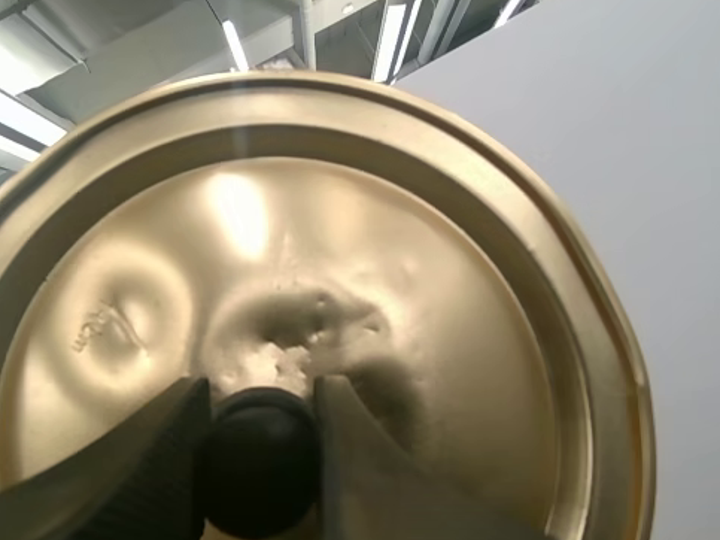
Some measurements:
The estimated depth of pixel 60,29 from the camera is one hundred eighty-eight centimetres.
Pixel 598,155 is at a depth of forty centimetres.
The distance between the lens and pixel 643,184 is forty centimetres.
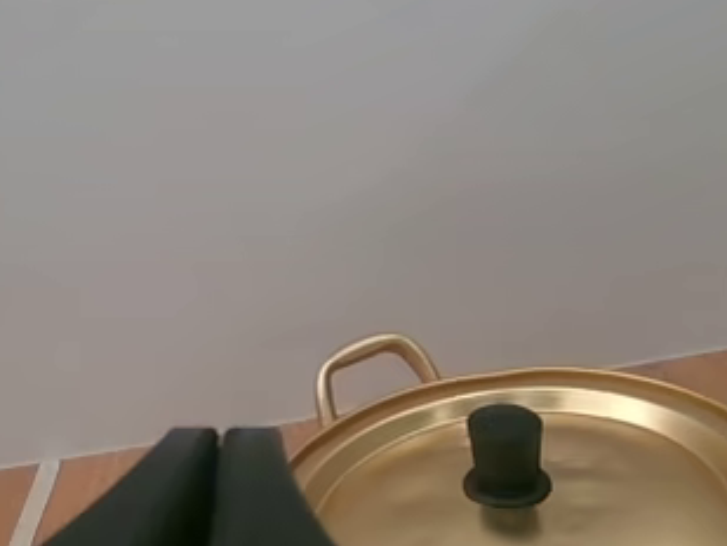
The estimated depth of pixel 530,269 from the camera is fifty-seven centimetres.
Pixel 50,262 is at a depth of fifty-two centimetres.
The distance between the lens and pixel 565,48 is fifty-one centimetres.
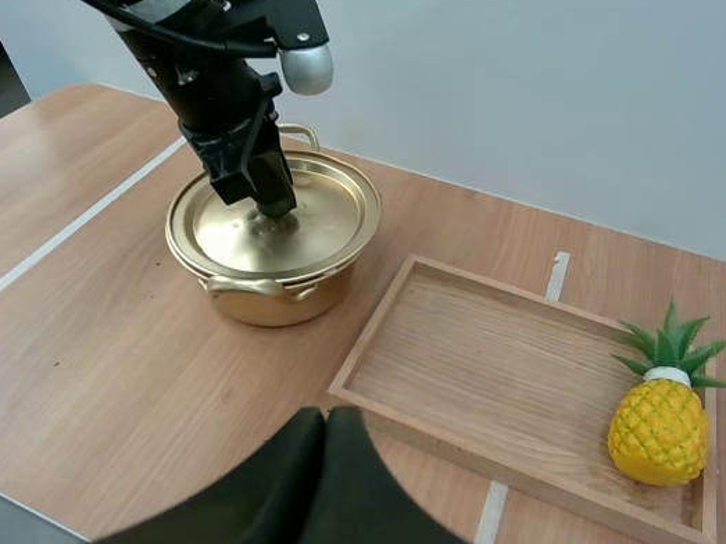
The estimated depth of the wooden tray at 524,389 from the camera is forty centimetres.
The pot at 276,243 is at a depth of forty-two centimetres.
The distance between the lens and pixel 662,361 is thirty-six centimetres.
